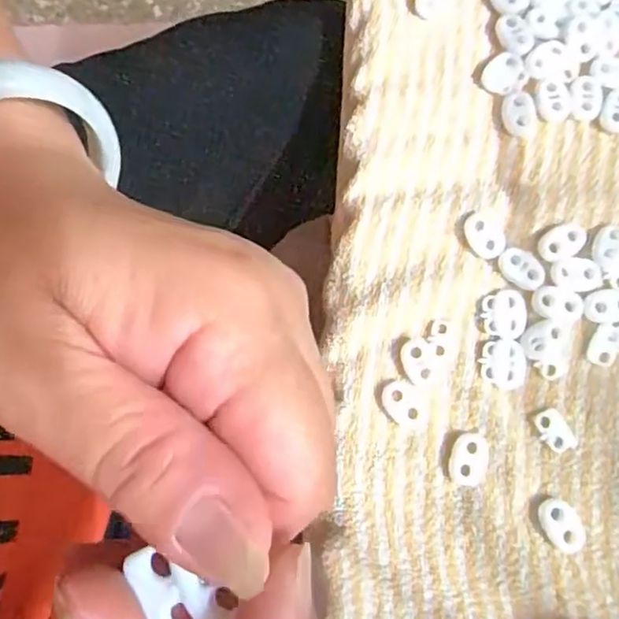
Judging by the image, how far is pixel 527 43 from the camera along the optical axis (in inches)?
11.83

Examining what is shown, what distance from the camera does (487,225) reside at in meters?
0.28

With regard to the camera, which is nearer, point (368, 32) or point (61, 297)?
point (61, 297)

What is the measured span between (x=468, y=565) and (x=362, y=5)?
10.67 inches

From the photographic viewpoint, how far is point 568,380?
276 millimetres

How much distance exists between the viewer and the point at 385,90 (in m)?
0.30

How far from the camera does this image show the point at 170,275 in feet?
0.37

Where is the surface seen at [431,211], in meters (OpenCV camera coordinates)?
(0.057, -0.046, 0.285)

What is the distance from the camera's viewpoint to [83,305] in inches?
4.37

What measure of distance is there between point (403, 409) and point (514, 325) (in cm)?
6.3

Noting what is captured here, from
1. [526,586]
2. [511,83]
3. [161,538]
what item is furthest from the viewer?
[511,83]

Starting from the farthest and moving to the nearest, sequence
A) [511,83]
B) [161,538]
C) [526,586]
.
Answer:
[511,83] → [526,586] → [161,538]

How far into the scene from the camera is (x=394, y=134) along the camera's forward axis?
0.30 meters

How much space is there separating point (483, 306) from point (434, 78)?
11.6 centimetres

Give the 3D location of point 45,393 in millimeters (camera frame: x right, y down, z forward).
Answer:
(-46, 15, 106)

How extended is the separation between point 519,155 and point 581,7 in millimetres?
83

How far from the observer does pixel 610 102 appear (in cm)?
29.6

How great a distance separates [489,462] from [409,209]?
120 millimetres

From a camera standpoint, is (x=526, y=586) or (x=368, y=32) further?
(x=368, y=32)

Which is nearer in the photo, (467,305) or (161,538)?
(161,538)

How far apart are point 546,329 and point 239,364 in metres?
0.20

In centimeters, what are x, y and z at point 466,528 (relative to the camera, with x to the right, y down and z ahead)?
(6.7, 9.3, 26.1)

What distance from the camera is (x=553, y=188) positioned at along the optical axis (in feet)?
0.95
